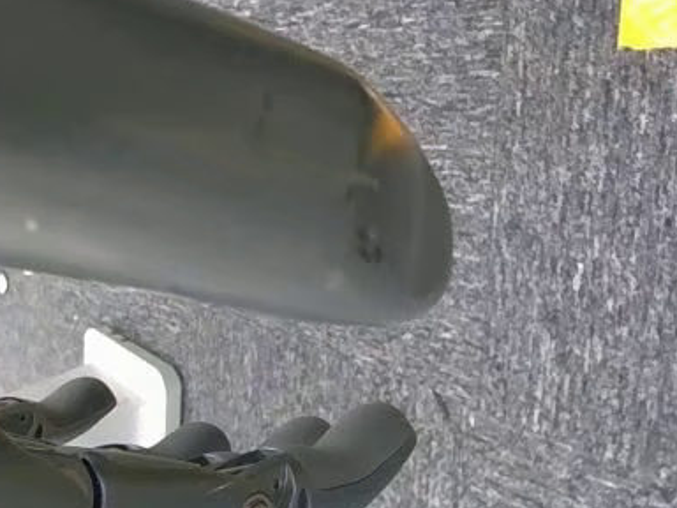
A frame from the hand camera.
Determine whether pixel (506, 478) is positioned at a distance of less than 40cm from the camera.
no
As seen in the photo, which lies farther from the camera: pixel (538, 14) or pixel (263, 364)?
pixel (263, 364)
Would you say pixel (205, 376) sits under 60cm away from the camera?
no
what depth is pixel (487, 500) at
I need it in cm.
74.1cm
which one closer to camera, pixel (642, 2) or pixel (127, 302)?
pixel (642, 2)
